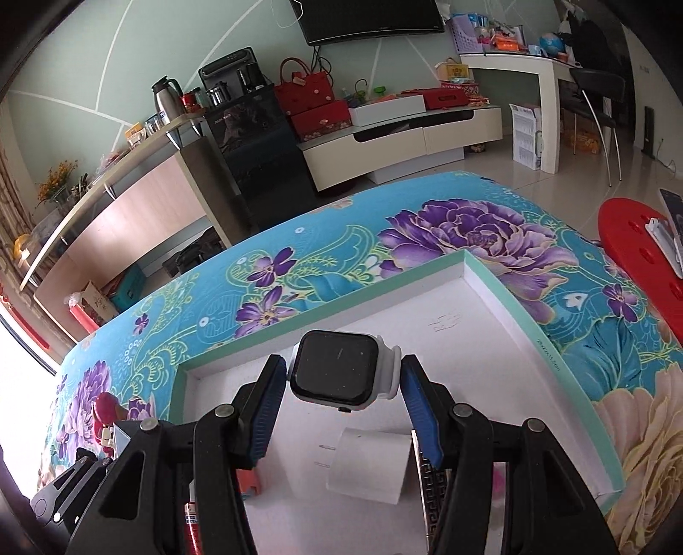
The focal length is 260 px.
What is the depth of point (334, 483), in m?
0.116
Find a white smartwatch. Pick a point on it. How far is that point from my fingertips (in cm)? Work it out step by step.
Where the fingertips would meet: pixel (342, 365), depth ≈ 12.9 cm
White smartwatch: pixel (337, 369), depth ≈ 10.6 cm
Forward = object depth − fingertip depth = 10.6 − 12.9 = -2.3 cm
Right of the fingertips ≈ -0.2 cm
Down from the fingertips ≈ -0.5 cm
Distance = √(forward² + right² + down²) = √((-2.3)² + (-0.2)² + (-0.5)²) = 2.4 cm
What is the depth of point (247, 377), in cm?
21.7
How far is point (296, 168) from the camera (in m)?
1.100
